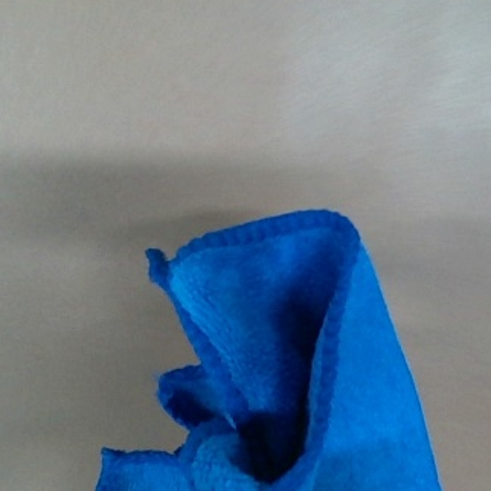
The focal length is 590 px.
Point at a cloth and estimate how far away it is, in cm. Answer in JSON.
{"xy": [298, 409], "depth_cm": 15.7}
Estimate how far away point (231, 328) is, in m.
0.16
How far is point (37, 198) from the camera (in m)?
0.23
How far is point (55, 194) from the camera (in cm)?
22.6
